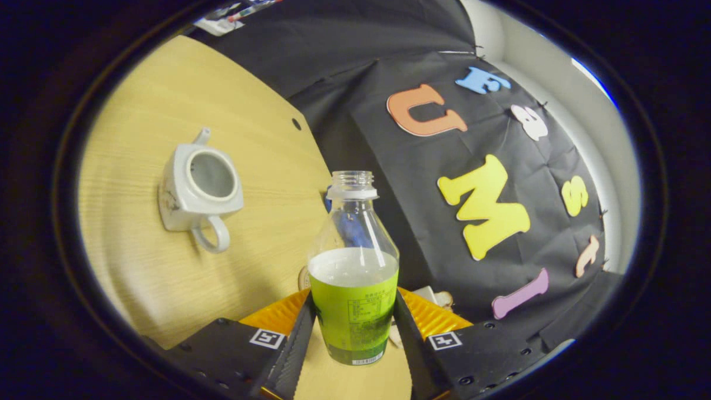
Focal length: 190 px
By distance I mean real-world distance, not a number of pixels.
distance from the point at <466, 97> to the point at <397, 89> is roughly 37.5 cm
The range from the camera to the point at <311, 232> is 35.5 cm.
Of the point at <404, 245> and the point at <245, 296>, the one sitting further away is the point at <404, 245>.
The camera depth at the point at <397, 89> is 80.6 cm.
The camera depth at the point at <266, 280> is 18.3 cm.
